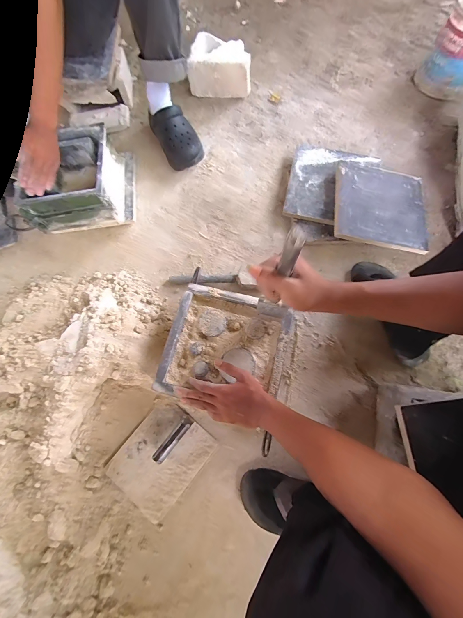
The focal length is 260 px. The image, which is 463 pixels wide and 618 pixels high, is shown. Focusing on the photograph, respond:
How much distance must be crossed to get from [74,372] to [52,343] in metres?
0.093

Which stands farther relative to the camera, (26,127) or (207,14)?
(207,14)

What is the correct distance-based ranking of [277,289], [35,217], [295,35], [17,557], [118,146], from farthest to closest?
[295,35]
[118,146]
[35,217]
[17,557]
[277,289]

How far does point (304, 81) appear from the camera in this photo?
892mm

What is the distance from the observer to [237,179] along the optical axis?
78.8 centimetres

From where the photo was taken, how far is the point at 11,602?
19.50 inches

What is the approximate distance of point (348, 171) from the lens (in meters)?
0.722

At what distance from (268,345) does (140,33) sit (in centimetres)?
74.8

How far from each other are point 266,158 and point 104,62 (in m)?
0.529

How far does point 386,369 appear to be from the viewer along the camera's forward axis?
621 mm

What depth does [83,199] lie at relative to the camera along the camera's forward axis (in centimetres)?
65.0

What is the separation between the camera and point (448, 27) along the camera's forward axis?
28.85 inches

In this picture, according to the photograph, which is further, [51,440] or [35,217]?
[35,217]

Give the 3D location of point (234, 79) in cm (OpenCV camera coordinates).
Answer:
(1.0, -71.4, 82.1)

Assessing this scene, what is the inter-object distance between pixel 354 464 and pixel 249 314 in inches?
13.78

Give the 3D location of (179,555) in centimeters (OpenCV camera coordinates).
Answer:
(-10.7, 50.7, 54.3)

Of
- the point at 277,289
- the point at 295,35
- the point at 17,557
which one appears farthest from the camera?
the point at 295,35

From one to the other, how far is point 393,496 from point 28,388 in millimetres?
714

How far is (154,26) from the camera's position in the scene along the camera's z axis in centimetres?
56.0

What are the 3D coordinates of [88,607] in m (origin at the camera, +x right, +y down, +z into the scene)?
(-0.278, 0.580, 0.514)

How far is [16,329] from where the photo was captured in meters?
0.657

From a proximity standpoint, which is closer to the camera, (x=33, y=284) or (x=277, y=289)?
(x=277, y=289)

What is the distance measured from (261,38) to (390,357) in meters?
1.148
